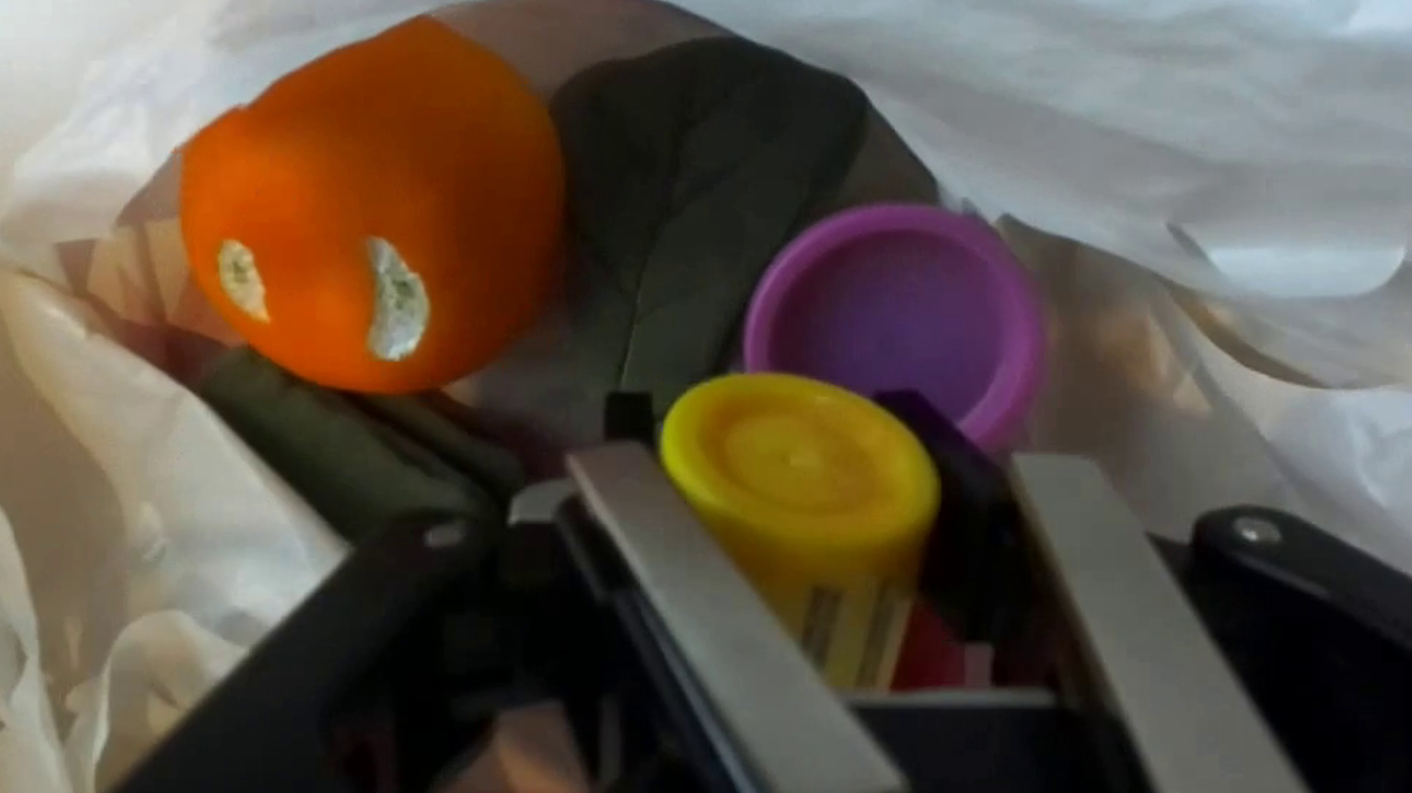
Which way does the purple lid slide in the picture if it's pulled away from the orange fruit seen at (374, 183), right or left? Right
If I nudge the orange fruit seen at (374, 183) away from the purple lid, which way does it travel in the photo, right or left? Left
